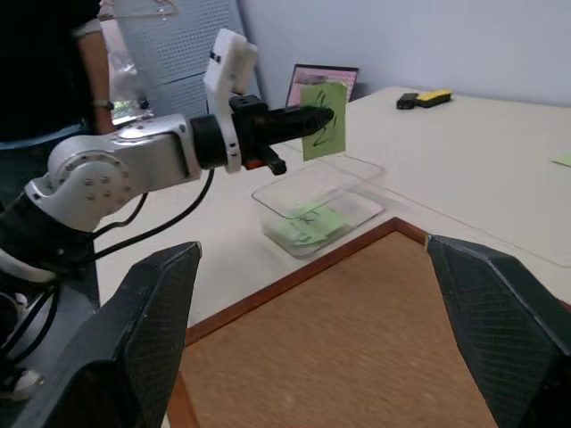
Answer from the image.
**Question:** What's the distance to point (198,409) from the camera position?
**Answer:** Around 25.4 centimeters.

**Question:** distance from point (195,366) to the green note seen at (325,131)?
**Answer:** Around 23.6 centimeters.

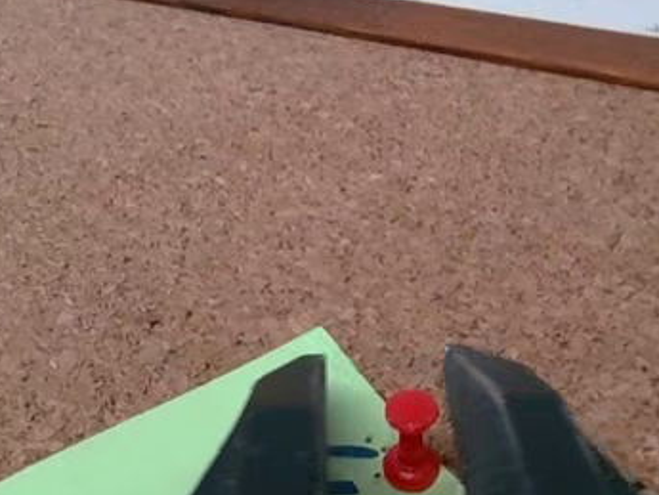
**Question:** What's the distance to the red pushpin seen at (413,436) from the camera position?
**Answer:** Around 9.3 centimeters.

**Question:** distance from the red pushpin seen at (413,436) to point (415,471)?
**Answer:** Around 0.7 centimeters.

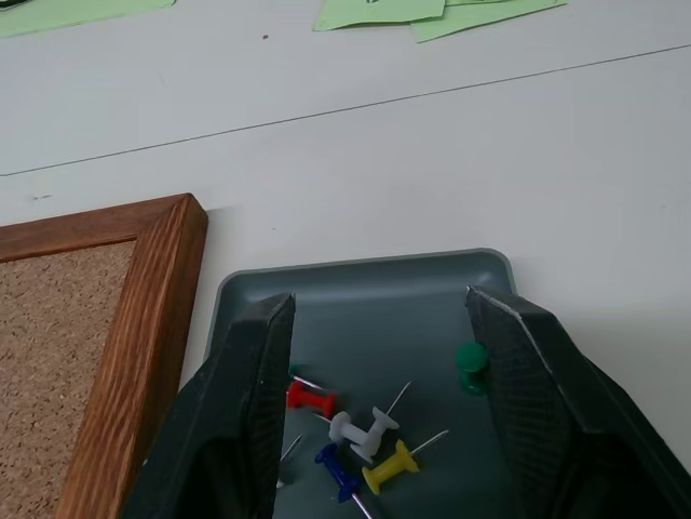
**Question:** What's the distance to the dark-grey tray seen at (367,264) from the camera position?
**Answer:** Around 13.8 centimeters.

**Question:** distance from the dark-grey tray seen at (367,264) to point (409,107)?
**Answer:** Around 9.9 centimeters.

